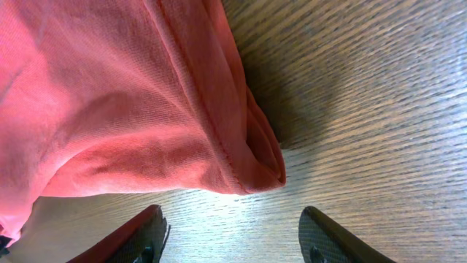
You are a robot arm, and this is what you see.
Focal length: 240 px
Before grasping the red fabric at [132, 117], does the gripper need to go left? Write 1 for yes and 0 for no.
1
How far ahead along the tool axis is the red fabric at [132, 117] from the TCP (inches)? Just the number.
1.0
